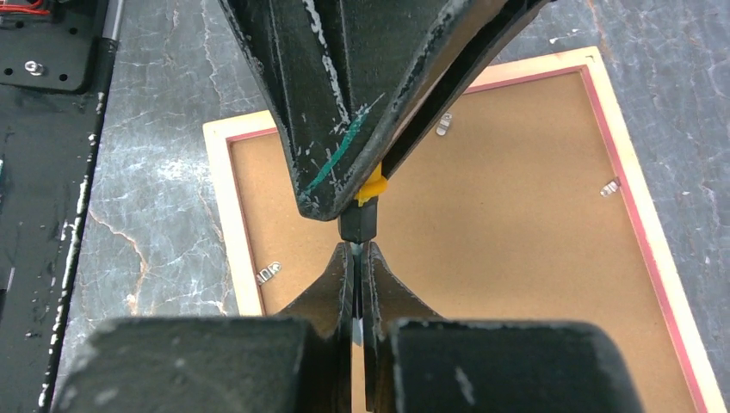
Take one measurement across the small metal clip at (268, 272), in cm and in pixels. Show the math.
Real size ≈ 2.0 cm
Edge pixels: (257, 280), (280, 264)
Size in pixels = √((280 − 257)² + (280 − 264)²) = 28 px
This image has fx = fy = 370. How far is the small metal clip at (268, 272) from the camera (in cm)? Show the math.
Depth = focal length × real size / size in pixels = 370 × 2.0 / 28 = 26.4 cm
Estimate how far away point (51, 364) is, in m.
0.27
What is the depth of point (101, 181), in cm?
28.9
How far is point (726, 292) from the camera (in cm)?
31.3
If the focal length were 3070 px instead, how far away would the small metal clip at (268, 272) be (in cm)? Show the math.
Depth = focal length × real size / size in pixels = 3070 × 2.0 / 28 = 219.3 cm
